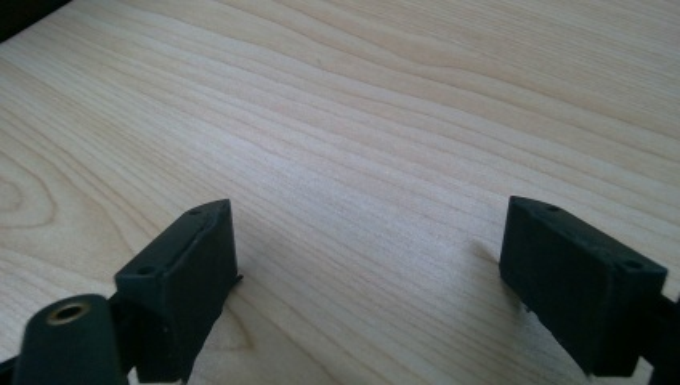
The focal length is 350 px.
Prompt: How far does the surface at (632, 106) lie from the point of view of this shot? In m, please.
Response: 0.134 m

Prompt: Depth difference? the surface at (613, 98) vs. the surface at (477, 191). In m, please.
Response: 0.021 m

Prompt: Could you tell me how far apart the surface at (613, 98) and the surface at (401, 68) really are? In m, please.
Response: 0.084 m

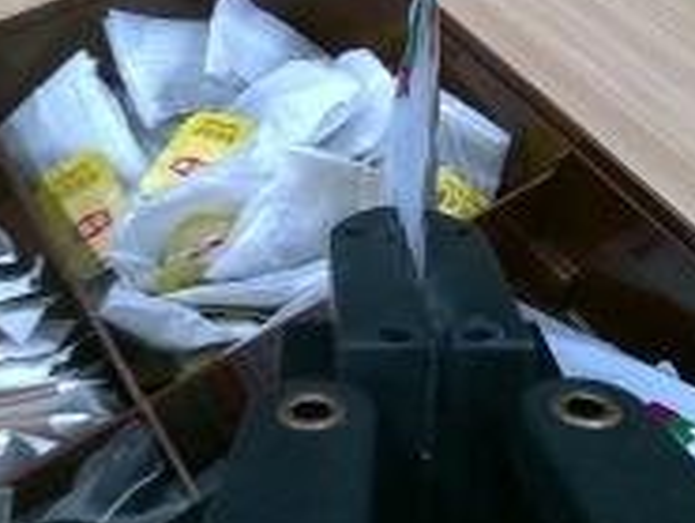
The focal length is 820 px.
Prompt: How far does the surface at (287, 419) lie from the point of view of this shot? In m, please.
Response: 0.070 m

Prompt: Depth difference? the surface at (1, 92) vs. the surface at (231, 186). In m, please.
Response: 0.032 m

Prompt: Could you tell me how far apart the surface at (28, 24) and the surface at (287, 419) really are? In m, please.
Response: 0.206 m

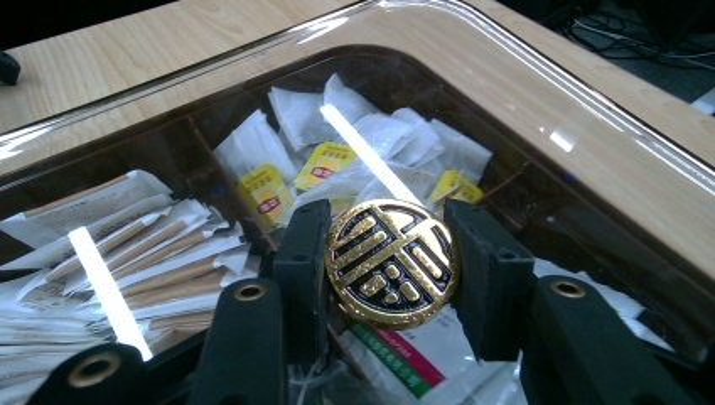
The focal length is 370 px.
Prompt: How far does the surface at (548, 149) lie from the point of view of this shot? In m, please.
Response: 0.266 m

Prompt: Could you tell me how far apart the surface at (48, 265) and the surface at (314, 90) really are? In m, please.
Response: 0.161 m

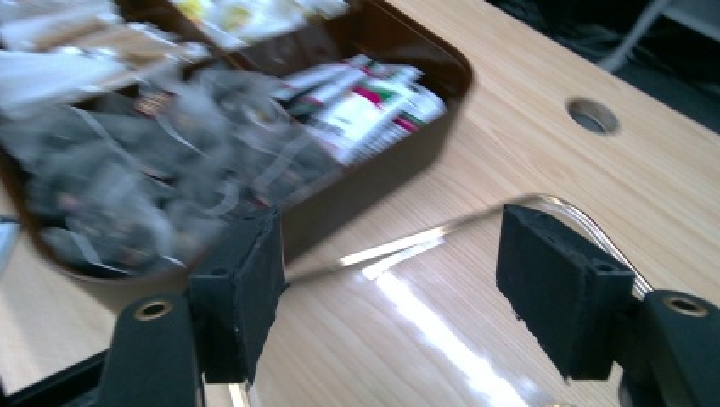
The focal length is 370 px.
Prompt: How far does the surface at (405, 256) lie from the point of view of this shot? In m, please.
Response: 0.227 m

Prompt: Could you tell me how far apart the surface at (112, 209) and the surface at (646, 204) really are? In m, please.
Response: 0.352 m

